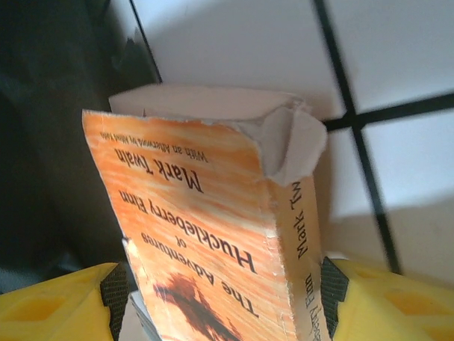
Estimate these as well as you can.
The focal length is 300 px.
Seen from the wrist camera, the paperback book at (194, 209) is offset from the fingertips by 9 millimetres to the left.
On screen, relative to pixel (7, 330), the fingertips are higher.
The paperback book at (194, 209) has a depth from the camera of 101 millimetres.
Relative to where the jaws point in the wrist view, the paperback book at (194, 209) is 14 millimetres up.
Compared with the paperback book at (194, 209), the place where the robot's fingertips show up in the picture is lower.
